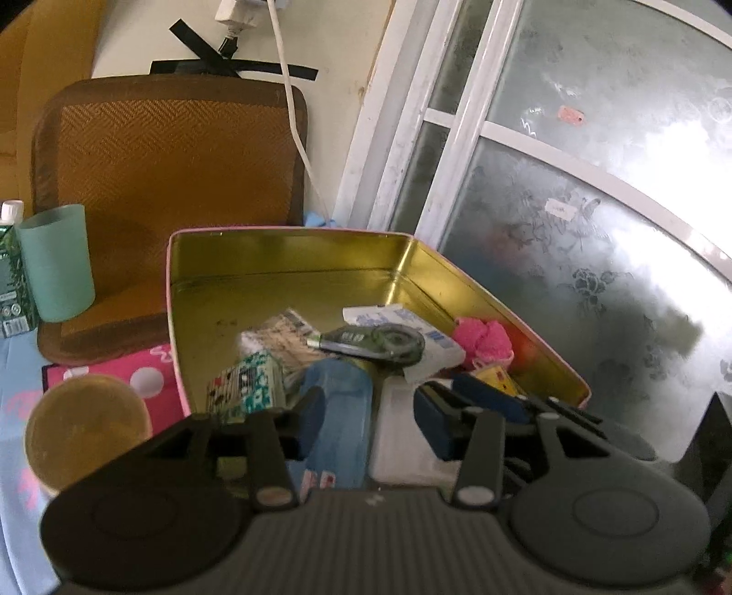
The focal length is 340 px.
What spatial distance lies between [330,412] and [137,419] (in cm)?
12.2

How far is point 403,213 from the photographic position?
0.526 meters

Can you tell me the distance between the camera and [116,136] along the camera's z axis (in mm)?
235

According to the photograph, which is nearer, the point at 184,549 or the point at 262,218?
the point at 184,549

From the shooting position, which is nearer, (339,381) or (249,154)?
(339,381)

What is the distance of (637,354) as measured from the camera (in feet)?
1.031

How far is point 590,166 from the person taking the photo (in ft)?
0.980

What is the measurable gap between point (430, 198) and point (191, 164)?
0.310m

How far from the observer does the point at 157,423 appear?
0.620 ft

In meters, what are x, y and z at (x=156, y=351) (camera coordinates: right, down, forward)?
(-0.183, 0.032, 0.240)

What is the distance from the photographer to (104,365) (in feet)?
0.669

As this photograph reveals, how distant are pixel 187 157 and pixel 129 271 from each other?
0.145 meters

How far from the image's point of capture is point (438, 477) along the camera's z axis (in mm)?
206

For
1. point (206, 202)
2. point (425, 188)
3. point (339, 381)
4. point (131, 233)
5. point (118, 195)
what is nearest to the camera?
point (339, 381)

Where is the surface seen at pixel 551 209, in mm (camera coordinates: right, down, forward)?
(206, -121, 349)

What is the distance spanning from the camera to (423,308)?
0.412 meters

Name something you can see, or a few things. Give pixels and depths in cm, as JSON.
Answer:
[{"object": "gold-lined tin", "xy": [293, 256], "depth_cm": 36.8}, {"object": "woven brown cushion", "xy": [169, 183], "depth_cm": 31.2}]

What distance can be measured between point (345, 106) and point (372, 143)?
0.075 meters
